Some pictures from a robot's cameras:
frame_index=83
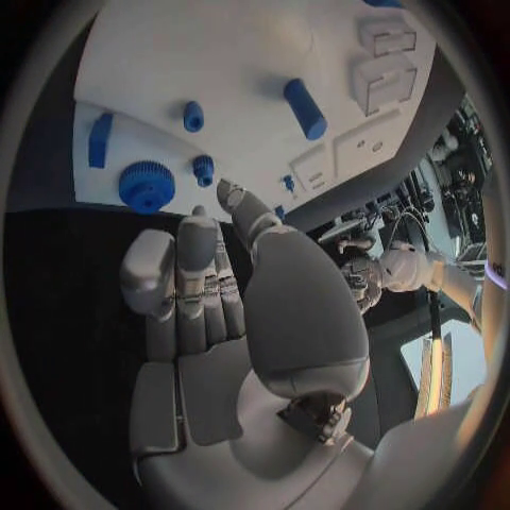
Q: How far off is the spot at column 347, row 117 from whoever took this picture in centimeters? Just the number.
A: 11.3
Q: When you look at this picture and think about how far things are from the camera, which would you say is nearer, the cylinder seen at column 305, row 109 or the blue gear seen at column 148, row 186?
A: cylinder
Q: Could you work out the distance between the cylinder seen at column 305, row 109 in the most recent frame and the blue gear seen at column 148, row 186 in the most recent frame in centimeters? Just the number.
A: 14.0
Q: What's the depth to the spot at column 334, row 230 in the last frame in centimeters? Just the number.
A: 147.6
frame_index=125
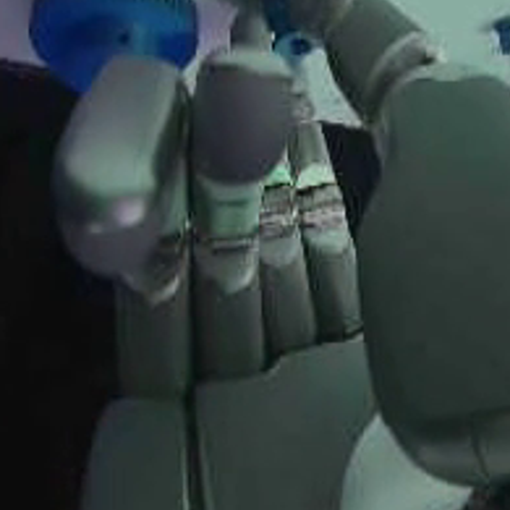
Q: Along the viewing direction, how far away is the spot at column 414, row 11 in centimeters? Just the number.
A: 12.5
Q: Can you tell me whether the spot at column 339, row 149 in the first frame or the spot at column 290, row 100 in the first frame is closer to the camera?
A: spot at column 290, row 100 in the first frame
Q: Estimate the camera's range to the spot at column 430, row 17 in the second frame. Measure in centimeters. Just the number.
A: 12.9
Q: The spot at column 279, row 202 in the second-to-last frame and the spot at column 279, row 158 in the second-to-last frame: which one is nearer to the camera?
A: spot at column 279, row 158 in the second-to-last frame
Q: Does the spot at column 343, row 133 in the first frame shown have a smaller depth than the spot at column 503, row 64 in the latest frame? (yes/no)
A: Yes
